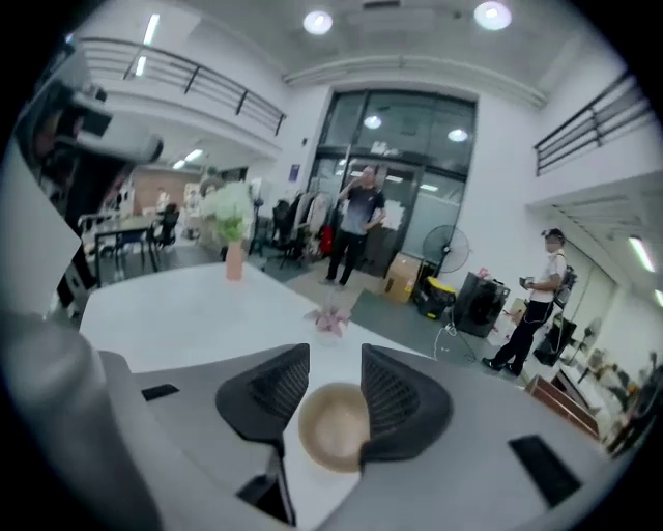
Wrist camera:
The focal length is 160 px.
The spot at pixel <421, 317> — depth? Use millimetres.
roughly 2351 mm
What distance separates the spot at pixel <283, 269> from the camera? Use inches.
roughly 114.2 in
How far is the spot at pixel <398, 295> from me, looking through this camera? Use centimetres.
roughly 268.9 cm
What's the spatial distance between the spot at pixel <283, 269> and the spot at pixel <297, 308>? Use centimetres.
roughly 259.6 cm
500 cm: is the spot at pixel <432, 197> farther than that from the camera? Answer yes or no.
no
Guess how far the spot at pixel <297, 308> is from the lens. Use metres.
roughly 0.466 m
